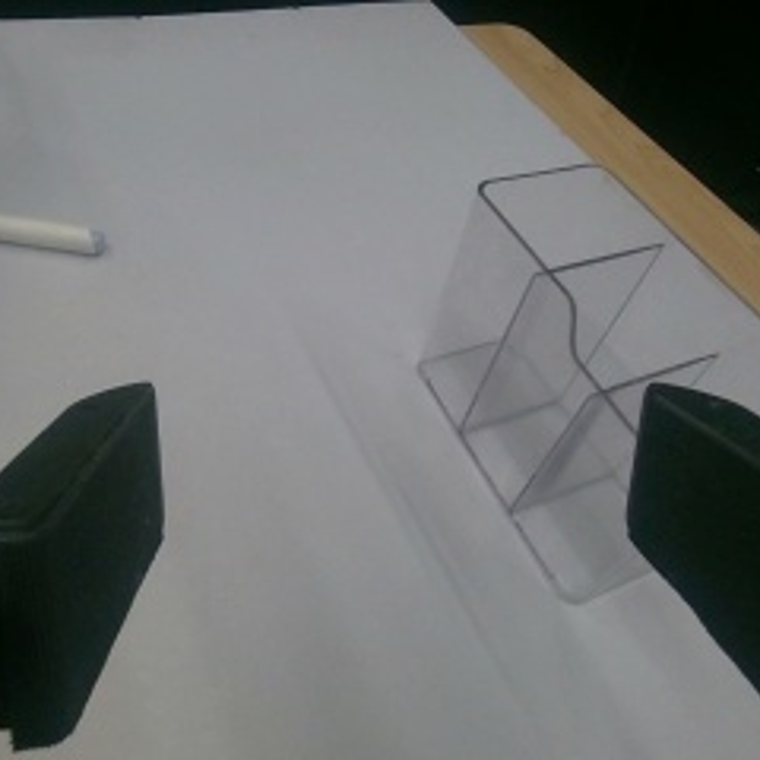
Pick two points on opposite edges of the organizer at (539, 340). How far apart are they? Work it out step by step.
Physical span ≈ 11.3 cm
Edge pixels: (471, 448), (709, 269)
Span in pixels = √((709 − 471)² + (448 − 269)²) = 298 px
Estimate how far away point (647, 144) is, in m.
0.533
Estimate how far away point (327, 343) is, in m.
0.328
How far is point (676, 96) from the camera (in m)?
1.658
